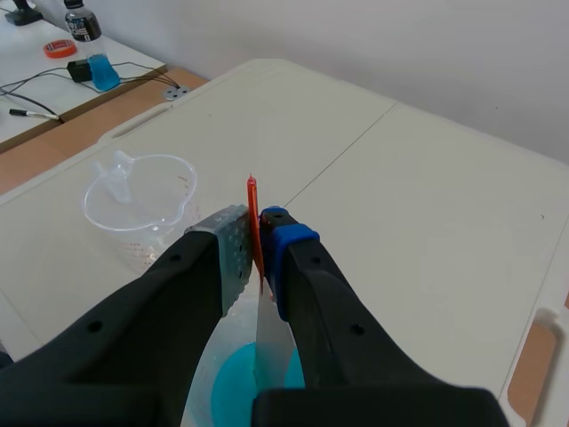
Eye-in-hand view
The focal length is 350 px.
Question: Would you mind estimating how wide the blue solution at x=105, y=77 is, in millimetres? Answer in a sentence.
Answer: In reality, the blue solution at x=105, y=77 is 59 mm wide.

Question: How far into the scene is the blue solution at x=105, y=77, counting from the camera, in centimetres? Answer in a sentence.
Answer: The estimated depth of the blue solution at x=105, y=77 from the camera is 94.3 cm.

